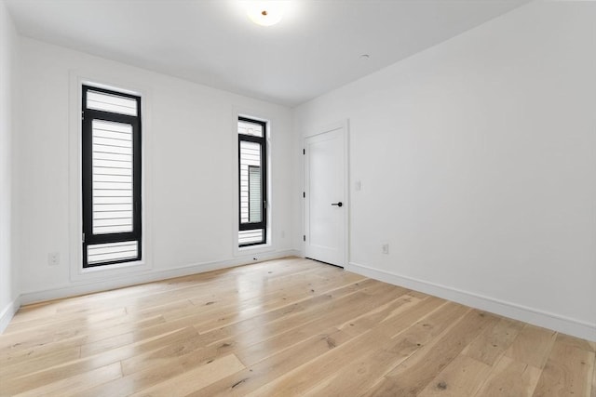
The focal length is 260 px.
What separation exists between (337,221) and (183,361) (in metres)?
2.71

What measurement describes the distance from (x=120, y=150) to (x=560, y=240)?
442cm

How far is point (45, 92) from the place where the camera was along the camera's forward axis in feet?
8.79

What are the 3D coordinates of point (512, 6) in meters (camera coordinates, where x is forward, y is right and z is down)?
(2.21, 1.80, -1.61)

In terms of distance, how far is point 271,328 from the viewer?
208cm

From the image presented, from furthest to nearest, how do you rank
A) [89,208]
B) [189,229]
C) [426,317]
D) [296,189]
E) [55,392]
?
[296,189] → [189,229] → [89,208] → [426,317] → [55,392]

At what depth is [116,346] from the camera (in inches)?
72.3

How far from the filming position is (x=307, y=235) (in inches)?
176

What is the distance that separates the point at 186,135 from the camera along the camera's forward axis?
356 centimetres

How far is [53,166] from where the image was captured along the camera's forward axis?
2.71 m

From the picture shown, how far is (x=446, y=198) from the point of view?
2.70 m

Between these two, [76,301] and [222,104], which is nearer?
[76,301]

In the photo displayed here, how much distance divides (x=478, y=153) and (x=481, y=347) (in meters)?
1.64

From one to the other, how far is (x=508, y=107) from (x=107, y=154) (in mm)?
4159

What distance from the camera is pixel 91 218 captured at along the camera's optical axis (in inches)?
118

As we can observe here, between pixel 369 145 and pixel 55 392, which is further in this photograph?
pixel 369 145

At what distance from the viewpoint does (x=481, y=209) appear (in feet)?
8.04

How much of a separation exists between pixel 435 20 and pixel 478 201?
1.70 meters

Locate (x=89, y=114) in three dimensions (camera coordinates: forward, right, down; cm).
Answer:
(299, -236, -95)

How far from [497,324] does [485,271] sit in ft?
1.55

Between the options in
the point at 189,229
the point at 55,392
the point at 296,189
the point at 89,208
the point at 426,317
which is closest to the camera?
the point at 55,392

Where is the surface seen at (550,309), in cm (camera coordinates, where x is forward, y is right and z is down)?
(208, 199, 87)

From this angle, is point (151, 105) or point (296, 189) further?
point (296, 189)
